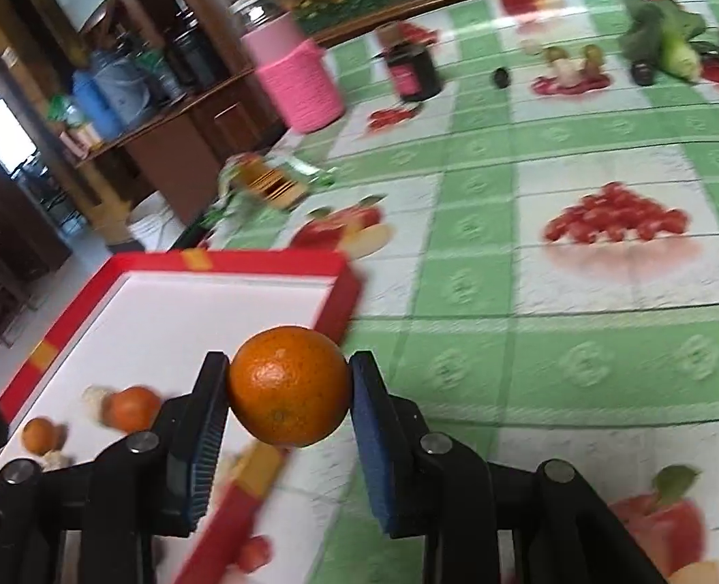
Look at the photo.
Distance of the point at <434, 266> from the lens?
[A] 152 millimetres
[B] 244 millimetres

B

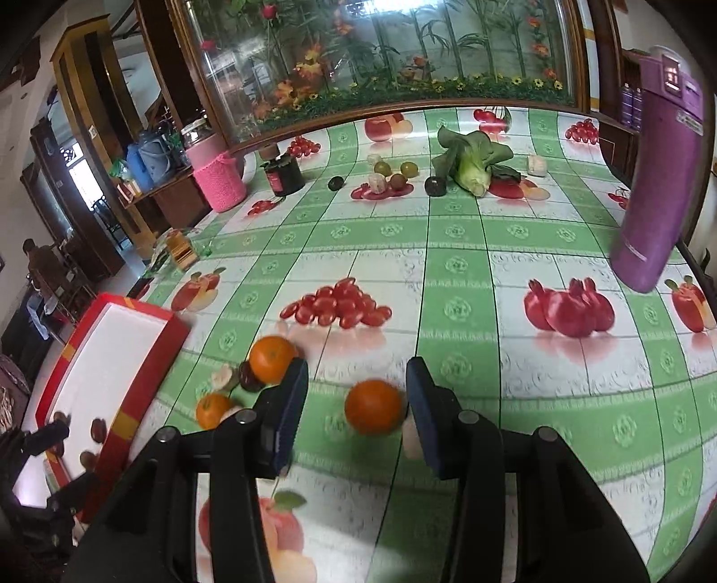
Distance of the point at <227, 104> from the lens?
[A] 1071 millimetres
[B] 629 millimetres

A

